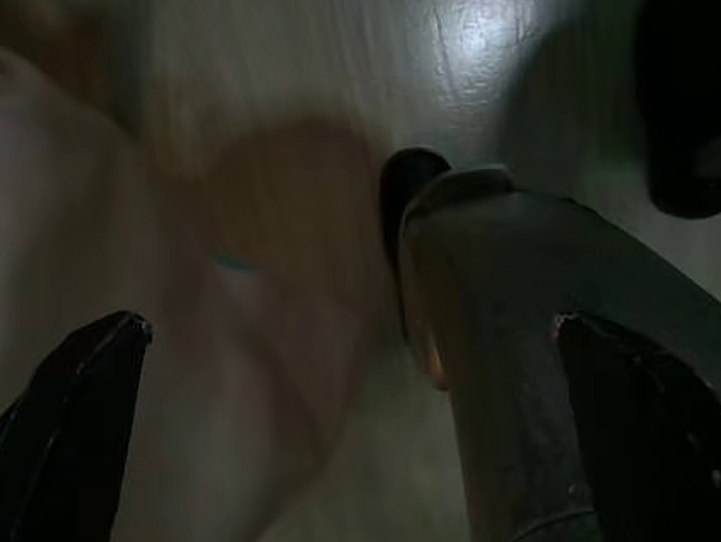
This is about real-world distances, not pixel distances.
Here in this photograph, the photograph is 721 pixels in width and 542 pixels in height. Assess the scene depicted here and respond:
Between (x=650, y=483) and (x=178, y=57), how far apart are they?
0.561m

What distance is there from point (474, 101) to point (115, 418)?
54.2 cm

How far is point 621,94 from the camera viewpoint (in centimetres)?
59.2

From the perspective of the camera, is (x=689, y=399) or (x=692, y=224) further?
(x=692, y=224)

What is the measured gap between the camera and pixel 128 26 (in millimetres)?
562

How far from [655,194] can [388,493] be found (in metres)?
0.367

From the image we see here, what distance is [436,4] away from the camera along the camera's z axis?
57.1 centimetres

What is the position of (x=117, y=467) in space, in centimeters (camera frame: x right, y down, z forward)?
(-3.4, 2.7, 9.4)

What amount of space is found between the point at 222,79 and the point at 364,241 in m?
0.186

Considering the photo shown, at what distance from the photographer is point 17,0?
0.547 m

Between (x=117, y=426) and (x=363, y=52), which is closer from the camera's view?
(x=117, y=426)

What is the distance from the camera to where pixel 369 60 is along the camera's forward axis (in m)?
0.583

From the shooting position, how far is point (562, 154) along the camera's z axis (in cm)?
61.2

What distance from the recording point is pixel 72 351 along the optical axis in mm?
89

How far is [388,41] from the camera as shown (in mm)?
580

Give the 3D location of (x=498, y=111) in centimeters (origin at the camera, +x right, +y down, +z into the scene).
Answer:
(11.5, -13.5, 60.0)

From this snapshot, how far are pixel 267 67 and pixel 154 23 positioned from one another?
0.330 ft

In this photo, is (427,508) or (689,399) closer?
(689,399)

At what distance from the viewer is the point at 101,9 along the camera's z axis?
555mm

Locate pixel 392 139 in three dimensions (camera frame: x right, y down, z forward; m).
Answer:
(0.026, -0.113, 0.601)

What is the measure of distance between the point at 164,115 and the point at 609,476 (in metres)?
0.551
